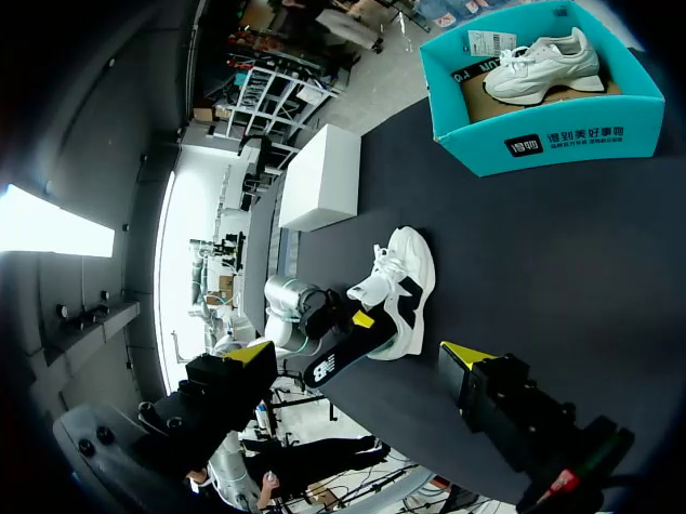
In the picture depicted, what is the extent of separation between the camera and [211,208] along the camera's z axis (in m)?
4.12

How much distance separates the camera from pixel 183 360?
165.8 cm

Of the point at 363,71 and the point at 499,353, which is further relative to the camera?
the point at 363,71

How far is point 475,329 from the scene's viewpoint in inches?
13.93

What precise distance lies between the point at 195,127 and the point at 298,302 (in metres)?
5.52

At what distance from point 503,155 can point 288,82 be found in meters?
4.07

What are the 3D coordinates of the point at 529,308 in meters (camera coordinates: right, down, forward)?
(0.302, 0.083, 0.271)

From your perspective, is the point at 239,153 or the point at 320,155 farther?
the point at 239,153

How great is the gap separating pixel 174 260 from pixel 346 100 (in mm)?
4307

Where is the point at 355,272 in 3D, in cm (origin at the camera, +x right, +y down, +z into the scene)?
(3.8, 4.6, 68.9)

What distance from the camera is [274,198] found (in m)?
1.71

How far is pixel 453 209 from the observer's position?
422 mm

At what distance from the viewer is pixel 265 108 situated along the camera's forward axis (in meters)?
3.50

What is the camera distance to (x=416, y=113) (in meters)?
0.52

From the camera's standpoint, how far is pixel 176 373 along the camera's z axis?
3187 mm

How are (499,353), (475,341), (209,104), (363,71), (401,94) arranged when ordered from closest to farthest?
(499,353)
(475,341)
(401,94)
(363,71)
(209,104)

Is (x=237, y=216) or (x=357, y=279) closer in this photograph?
(x=357, y=279)

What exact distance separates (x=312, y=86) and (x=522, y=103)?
132.58 inches

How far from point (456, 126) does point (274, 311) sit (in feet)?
2.10

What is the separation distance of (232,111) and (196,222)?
2.31 meters

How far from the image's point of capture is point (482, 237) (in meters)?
0.36

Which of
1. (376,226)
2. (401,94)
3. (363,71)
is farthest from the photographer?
(363,71)

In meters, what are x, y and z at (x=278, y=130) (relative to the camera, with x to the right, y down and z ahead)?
(-1.417, -2.714, 4.208)
